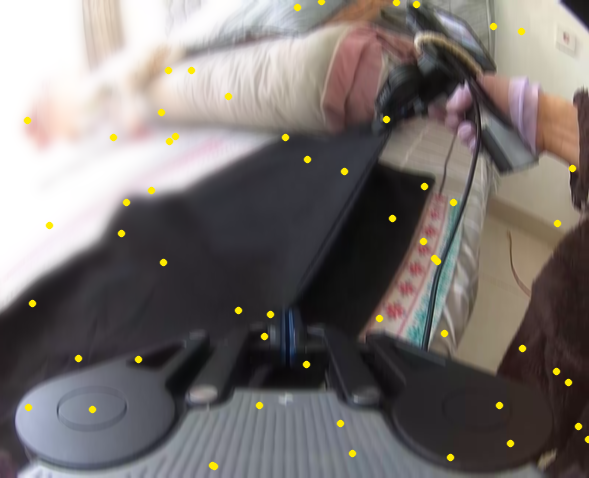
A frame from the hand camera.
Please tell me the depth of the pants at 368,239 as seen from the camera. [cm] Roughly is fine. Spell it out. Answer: Twenty-four centimetres.
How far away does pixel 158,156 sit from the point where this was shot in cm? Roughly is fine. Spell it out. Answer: Forty-seven centimetres.
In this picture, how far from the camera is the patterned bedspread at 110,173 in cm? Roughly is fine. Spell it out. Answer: Forty-five centimetres.
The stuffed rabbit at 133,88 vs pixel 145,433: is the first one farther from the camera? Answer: Yes.
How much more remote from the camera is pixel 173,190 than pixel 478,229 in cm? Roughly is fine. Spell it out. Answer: Ten centimetres.
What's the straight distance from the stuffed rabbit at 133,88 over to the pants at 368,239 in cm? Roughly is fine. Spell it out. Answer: Seventy-four centimetres.
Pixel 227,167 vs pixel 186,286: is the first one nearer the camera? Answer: No.
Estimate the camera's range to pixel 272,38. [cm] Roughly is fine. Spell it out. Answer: Forty-two centimetres.
